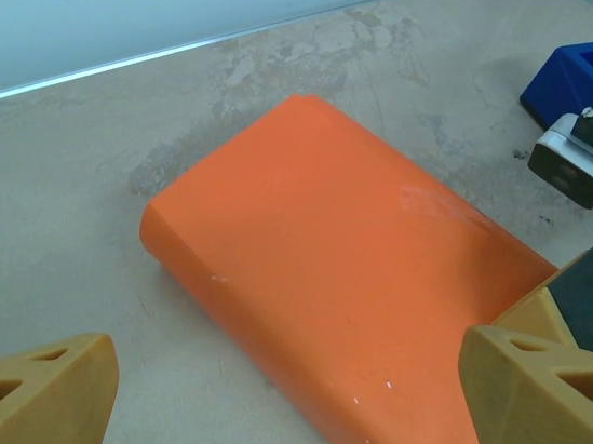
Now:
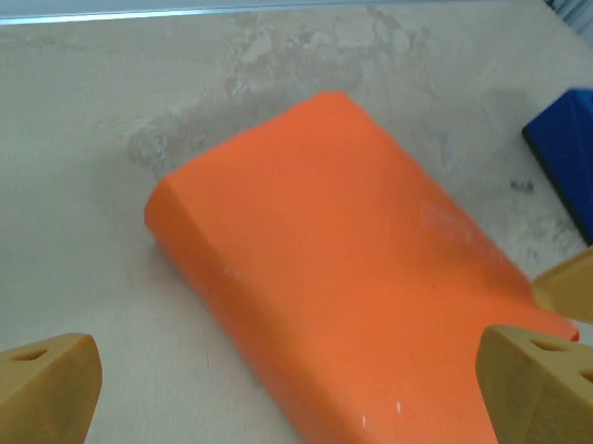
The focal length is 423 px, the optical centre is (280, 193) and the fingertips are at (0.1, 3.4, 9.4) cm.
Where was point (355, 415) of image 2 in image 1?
[347, 398]
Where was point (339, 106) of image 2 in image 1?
[311, 109]
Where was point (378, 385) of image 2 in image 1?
[368, 367]
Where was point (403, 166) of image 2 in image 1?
[379, 155]
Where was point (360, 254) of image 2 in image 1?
[342, 247]
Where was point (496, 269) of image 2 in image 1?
[496, 244]
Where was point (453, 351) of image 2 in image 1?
[445, 327]
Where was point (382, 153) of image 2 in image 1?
[357, 146]
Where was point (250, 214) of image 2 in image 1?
[230, 223]
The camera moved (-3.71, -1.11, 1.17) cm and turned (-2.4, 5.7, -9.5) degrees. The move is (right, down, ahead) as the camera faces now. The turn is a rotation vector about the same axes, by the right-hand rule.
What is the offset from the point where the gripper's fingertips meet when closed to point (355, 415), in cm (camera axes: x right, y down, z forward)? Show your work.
Match in image 1: (347, 398)
Lens distortion: small
With the camera's turn undone = (347, 398) rotated by (2.4, -5.7, 9.5) degrees = (271, 380)
Disparity in x = 271 − 355 = -84 px
Pixels from centre = 271 − 280 = -9 px
Depth = (focal length × move right − pixels from centre × move ahead) ÷ disparity = (423 × (-3.71) − (-9) × 1.17) ÷ (-84) = (-1569.33 − (-10.53)) ÷ (-84) = -1558.8 ÷ (-84) = 18.6 cm
Right of the camera = (x − centre x) × depth ÷ focal length = (355 − 280) × 18.6 ÷ 423 = 3.3 cm
Down from the camera = (y − centre y) × depth ÷ focal length = (415 − 193) × 18.6 ÷ 423 = 9.8 cm
Offset = (right, down, depth) − fingertips = (3.3, 9.8, 18.6) − (0.1, 3.4, 9.4) = (3.2, 6.4, 9.2) cm
Between the fingers? no
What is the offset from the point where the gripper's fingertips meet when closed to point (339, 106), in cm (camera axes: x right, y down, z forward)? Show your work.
Match in image 1: (311, 109)
Lens distortion: small
With the camera's turn undone = (311, 109) rotated by (2.4, -5.7, 9.5) degrees = (284, 94)
Disparity in x = 284 − 339 = -55 px
Pixels from centre = 284 − 280 = 4 px
Depth = (focal length × move right − pixels from centre × move ahead) ÷ disparity = (423 × (-3.71) − 4 × 1.17) ÷ (-55) = (-1569.33 − 4.68) ÷ (-55) = -1574.01 ÷ (-55) = 28.6 cm
Right of the camera = (x − centre x) × depth ÷ focal length = (339 − 280) × 28.6 ÷ 423 = 4.0 cm
Down from the camera = (y − centre y) × depth ÷ focal length = (106 − 193) × 28.6 ÷ 423 = -5.9 cm
Offset = (right, down, depth) − fingertips = (4.0, -5.9, 28.6) − (0.1, 3.4, 9.4) = (3.9, -9.3, 19.2) cm
Between the fingers? no
